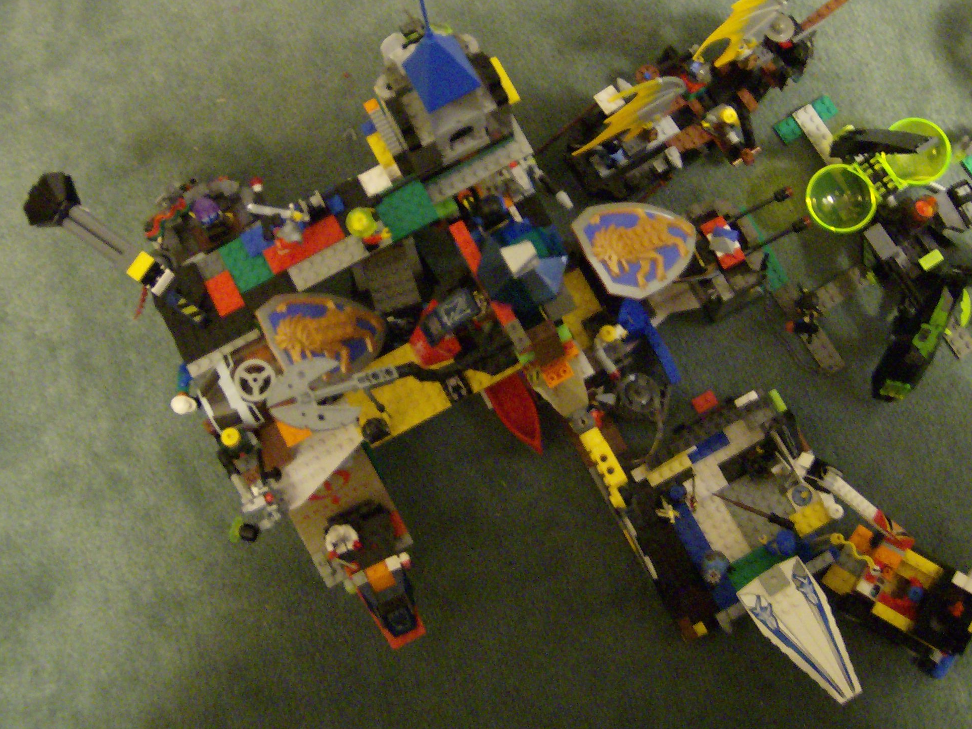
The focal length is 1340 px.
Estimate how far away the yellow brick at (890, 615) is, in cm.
94.2
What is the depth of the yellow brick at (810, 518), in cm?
92.9
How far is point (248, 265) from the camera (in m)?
0.863
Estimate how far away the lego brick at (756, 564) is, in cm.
95.2
